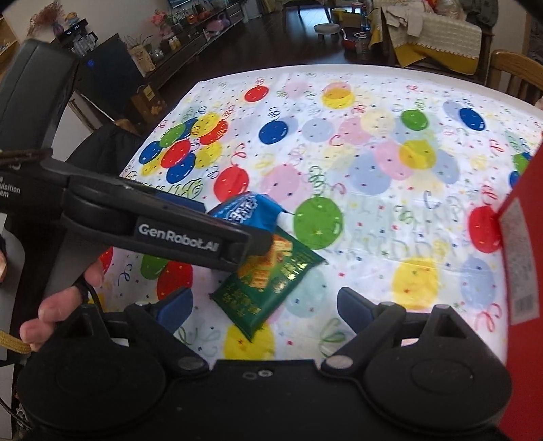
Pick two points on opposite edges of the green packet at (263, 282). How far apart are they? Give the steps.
True span: about 8.6 cm
Edges: (230, 318), (301, 242)
Span in the image = sqrt((301 - 230)^2 + (318 - 242)^2) = 104 px
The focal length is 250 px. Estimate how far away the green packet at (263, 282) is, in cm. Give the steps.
Distance = focal length * true span / span in the image = 250 * 8.6 / 104 = 20.7 cm
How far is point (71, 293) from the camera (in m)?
0.106
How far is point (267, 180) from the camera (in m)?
0.262
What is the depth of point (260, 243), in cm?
17.3
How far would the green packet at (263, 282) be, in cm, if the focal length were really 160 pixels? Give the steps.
Distance = focal length * true span / span in the image = 160 * 8.6 / 104 = 13.2 cm
